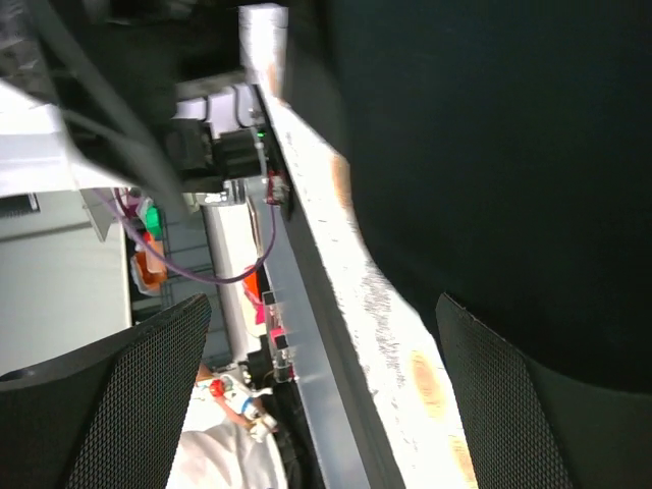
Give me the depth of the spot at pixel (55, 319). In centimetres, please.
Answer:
256.8
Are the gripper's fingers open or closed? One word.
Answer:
Open
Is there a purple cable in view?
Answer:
Yes, a purple cable hangs in a curve.
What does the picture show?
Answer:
A tilted close-up between two dark gripper fingers shows a large black surface beside a white strip with orange-brown spots, with cables, equipment and coloured bins in the background.
